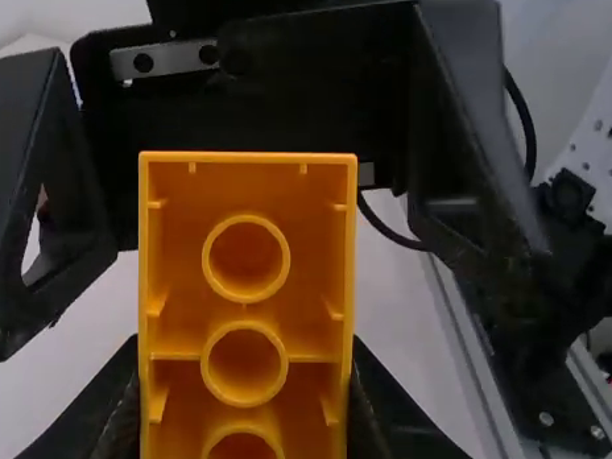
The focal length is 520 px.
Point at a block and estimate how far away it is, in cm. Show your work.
Pixel: (245, 253)
Endpoints: (138, 320), (352, 322)
Apparent size = sqrt((352 - 138)**2 + (322 - 320)**2) = 214 px
Real size ~ 3.0 cm
Depth = focal length * real size / apparent size = 520 * 3.0 / 214 = 7.3 cm
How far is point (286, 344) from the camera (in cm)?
7.6
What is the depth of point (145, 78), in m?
0.156
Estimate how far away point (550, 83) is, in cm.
84.5
